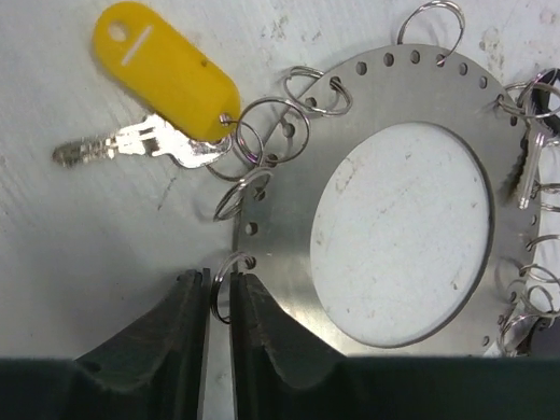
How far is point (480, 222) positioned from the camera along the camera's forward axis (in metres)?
0.201

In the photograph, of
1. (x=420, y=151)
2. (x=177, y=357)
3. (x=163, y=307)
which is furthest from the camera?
(x=420, y=151)

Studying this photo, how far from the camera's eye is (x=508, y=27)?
194mm

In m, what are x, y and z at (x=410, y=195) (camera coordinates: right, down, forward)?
(0.049, -0.005, 0.183)

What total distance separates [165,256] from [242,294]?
38mm

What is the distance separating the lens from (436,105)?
0.594 feet

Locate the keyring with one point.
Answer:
[411, 94]

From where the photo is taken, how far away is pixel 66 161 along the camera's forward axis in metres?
0.127

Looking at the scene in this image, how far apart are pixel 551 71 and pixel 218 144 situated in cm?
14.7

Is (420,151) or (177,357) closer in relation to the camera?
(177,357)

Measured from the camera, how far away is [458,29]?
0.183 meters

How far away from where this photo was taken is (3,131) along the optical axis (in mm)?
119

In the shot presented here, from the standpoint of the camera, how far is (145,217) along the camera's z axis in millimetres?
139

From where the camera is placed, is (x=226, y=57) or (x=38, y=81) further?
(x=226, y=57)

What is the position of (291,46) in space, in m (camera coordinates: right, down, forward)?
(0.003, -0.053, 0.154)

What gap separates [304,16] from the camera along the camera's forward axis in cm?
15.4

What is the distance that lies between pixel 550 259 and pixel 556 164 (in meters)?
0.043

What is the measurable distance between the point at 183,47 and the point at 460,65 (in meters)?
0.106

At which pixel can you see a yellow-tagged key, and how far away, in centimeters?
[164,61], 13.1 centimeters
